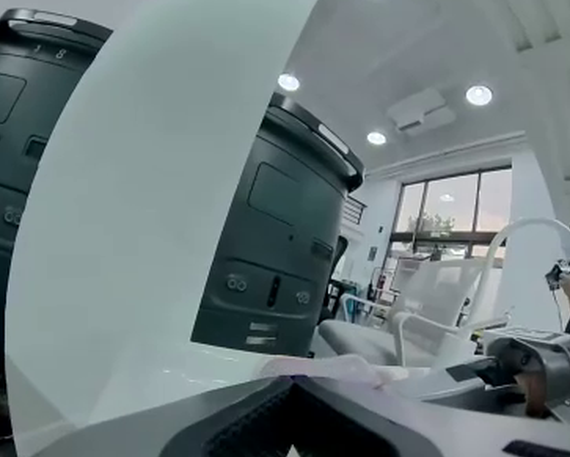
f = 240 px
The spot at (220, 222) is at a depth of 25.3cm.
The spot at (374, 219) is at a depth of 703.0cm.
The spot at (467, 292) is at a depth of 76.3cm.
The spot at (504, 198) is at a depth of 422.3cm.
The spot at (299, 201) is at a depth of 68.0cm.
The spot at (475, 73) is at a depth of 364.6cm.
